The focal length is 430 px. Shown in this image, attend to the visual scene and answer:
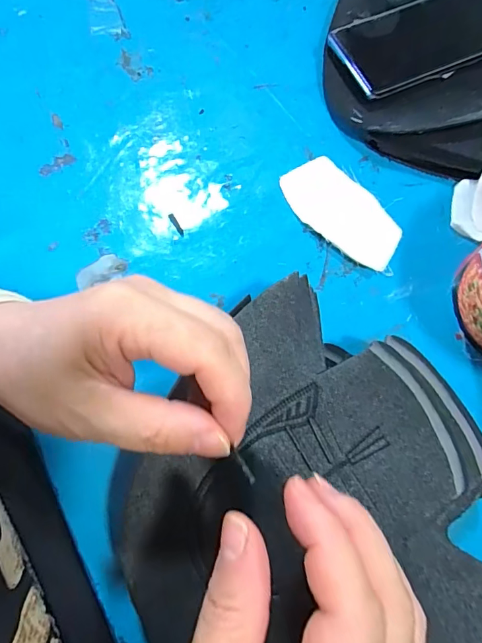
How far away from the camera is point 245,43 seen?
354mm

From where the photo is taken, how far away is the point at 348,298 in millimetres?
315

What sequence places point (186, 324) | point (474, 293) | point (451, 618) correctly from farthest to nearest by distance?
point (474, 293) > point (451, 618) > point (186, 324)

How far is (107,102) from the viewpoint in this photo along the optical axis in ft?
1.104

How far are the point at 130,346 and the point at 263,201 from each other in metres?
0.203

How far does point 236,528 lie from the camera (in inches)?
6.23

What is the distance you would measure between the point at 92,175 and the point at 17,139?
0.068 m

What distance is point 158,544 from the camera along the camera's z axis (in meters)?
0.228

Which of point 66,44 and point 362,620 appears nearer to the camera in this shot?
point 362,620

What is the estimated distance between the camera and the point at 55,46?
0.343m

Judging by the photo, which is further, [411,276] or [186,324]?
[411,276]

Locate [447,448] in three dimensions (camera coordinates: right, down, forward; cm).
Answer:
(11.5, 6.9, 25.2)

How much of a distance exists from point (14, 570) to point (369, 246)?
284 mm

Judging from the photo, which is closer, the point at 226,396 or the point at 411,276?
the point at 226,396

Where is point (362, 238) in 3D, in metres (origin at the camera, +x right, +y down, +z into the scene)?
(0.091, -0.064, 0.322)

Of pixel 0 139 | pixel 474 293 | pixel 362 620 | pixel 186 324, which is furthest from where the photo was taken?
pixel 0 139

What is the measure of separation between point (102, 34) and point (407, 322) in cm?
35.0

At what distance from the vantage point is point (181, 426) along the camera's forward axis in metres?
0.170

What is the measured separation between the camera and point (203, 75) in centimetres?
34.6

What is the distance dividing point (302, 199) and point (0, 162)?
0.773ft

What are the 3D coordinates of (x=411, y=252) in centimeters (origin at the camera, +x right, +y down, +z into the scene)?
(12.8, -5.4, 32.4)

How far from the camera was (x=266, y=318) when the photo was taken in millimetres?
250

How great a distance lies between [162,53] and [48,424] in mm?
326
